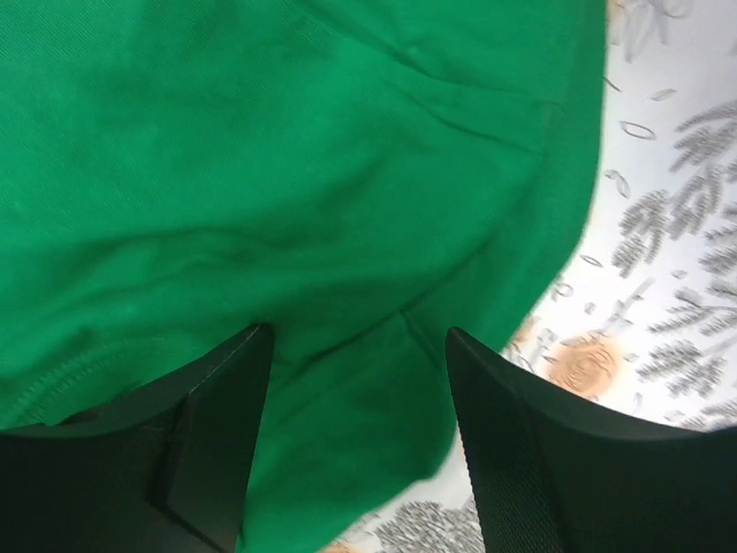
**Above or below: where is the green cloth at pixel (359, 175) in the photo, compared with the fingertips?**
above

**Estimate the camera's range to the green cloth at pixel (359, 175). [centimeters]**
14.0cm

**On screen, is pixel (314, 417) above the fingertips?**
no

